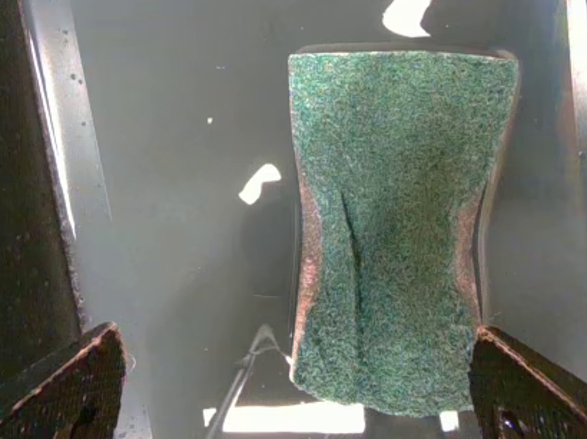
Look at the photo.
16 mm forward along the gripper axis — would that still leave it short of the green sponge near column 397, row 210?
Yes.
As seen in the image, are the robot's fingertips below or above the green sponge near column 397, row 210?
Below.
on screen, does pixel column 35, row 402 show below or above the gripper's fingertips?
Below.
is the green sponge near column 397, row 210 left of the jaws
No.
